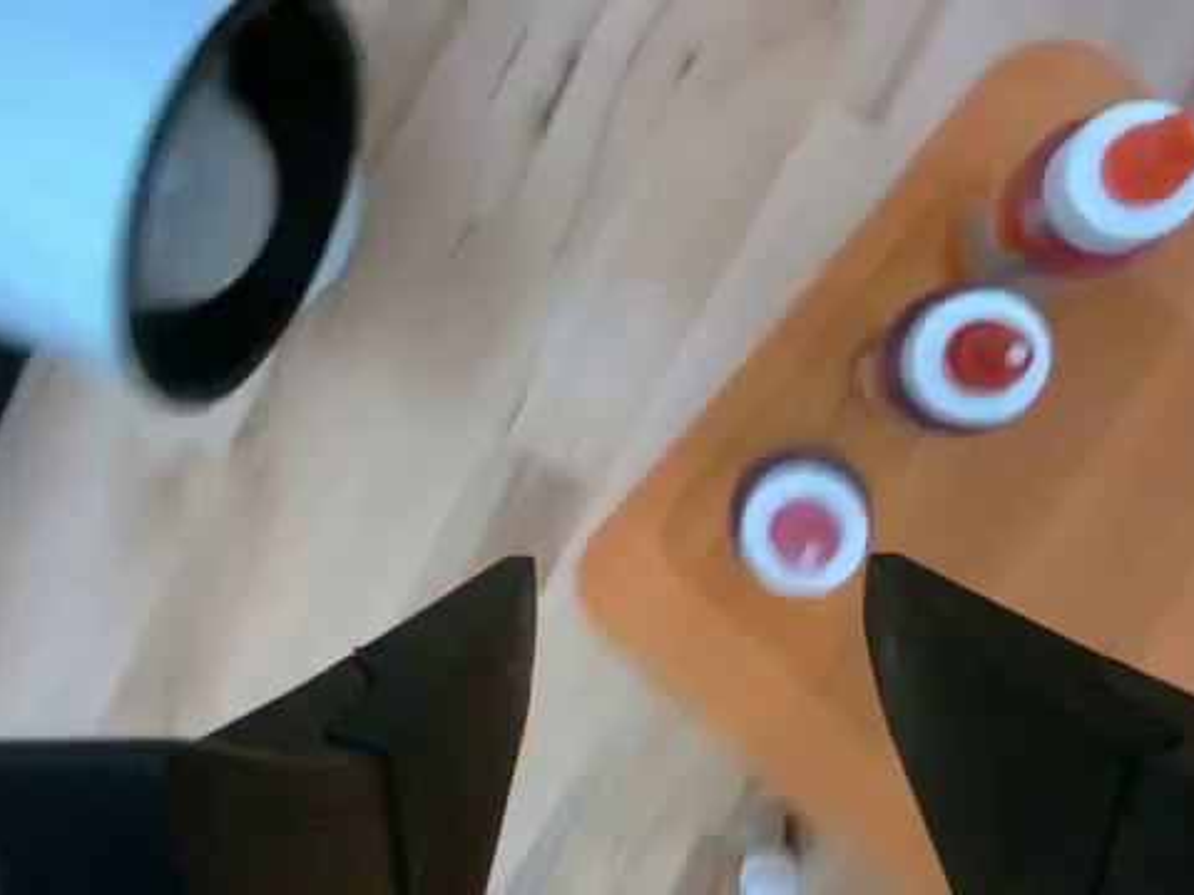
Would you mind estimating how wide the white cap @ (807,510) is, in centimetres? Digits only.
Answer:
2.7
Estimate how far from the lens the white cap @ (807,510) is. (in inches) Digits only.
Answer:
6.5
